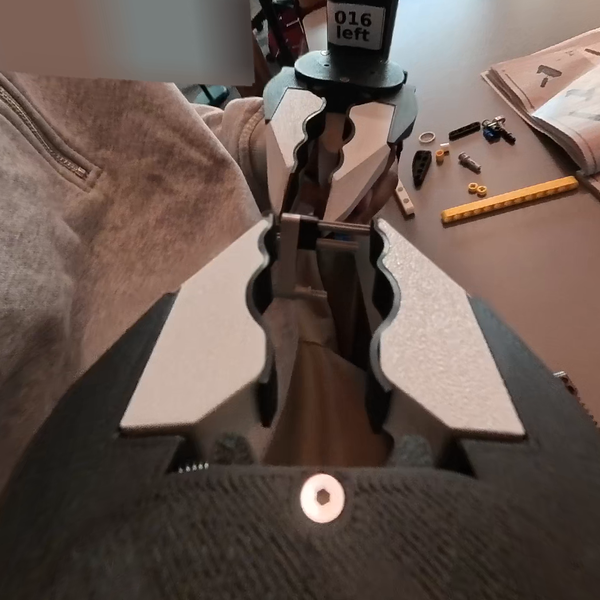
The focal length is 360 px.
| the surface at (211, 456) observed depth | 7.2 centimeters |
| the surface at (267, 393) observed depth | 7.7 centimeters |
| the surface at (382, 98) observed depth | 19.9 centimeters |
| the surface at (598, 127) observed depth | 24.1 centimeters |
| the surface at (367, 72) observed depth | 20.8 centimeters |
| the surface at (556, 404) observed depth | 6.6 centimeters |
